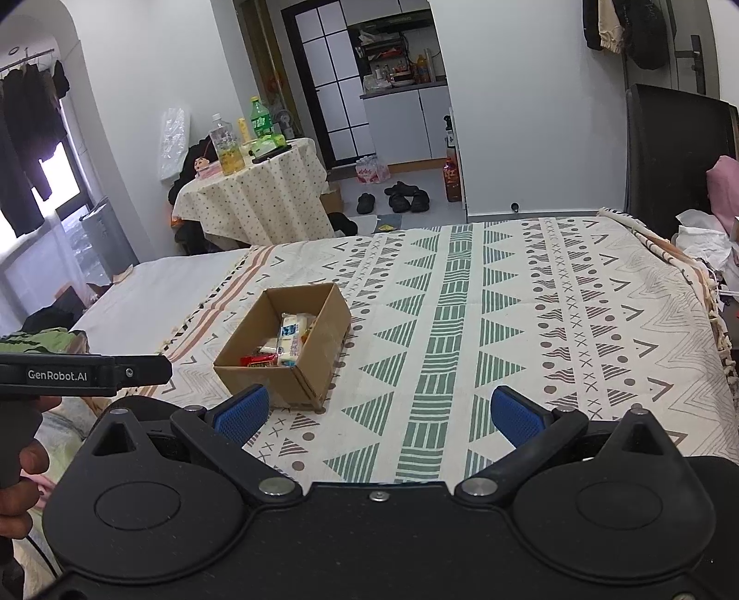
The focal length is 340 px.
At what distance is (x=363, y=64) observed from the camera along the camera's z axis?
2.649 m

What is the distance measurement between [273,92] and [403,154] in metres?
1.545

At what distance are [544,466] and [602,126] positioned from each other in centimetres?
180.0

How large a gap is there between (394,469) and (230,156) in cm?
105.6

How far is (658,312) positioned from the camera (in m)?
0.424

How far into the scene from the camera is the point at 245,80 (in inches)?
63.00

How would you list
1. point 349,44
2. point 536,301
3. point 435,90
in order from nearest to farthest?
point 536,301 < point 435,90 < point 349,44

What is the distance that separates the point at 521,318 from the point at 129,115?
2023 mm

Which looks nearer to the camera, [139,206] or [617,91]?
[617,91]

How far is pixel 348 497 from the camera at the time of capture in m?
0.054

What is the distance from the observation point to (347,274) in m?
0.795

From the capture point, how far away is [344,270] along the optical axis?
0.816 m

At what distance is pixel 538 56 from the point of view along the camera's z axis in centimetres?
113.1

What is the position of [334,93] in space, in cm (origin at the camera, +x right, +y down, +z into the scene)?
(-44.4, -207.6, 294.6)

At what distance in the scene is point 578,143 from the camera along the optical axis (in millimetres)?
1336

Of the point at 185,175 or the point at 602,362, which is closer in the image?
the point at 602,362

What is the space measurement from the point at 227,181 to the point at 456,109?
3.591 feet

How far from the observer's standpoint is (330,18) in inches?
95.19

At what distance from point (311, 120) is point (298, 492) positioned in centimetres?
370.2

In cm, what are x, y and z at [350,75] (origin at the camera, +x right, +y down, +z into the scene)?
(-27.1, -219.5, 278.1)

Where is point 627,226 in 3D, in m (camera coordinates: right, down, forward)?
(0.589, -0.183, 0.647)

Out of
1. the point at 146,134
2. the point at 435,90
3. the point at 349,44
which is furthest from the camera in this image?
the point at 349,44

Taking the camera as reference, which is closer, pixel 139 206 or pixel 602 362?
pixel 602 362
